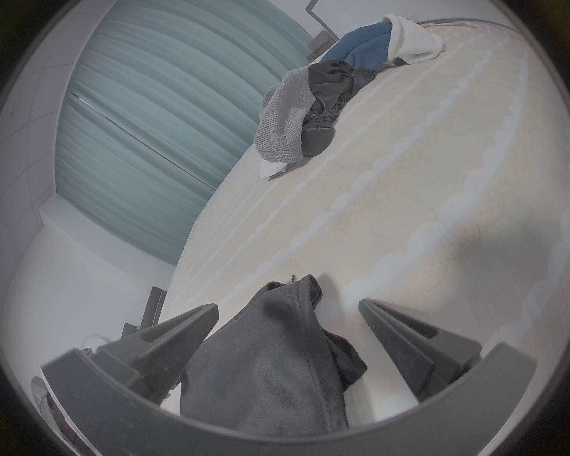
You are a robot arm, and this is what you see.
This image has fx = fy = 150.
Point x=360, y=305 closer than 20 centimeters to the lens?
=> Yes.
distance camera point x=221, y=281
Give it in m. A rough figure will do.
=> ~0.26 meters.
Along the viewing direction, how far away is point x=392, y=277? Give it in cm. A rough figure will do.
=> ~8 centimeters.
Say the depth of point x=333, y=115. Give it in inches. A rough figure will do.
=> ~9 inches.
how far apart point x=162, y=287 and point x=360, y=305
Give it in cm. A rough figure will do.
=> ~270 centimeters.
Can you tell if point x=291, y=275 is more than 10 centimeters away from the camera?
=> Yes.
